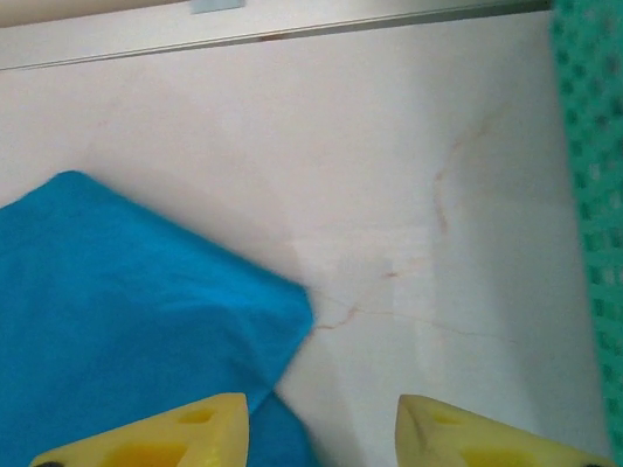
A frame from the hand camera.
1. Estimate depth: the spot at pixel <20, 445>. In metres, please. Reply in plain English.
Roughly 0.179 meters.
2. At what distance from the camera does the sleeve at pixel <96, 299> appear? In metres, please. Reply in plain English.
It's roughly 0.182 meters from the lens.
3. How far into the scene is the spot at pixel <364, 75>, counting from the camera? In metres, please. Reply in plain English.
Looks like 0.183 meters.
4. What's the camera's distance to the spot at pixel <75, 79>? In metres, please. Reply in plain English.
Around 0.195 meters.
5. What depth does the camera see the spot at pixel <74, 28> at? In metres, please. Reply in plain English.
I'd estimate 0.203 meters.
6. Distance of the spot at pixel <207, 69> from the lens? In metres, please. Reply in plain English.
The camera is 0.190 meters from the spot at pixel <207, 69>.
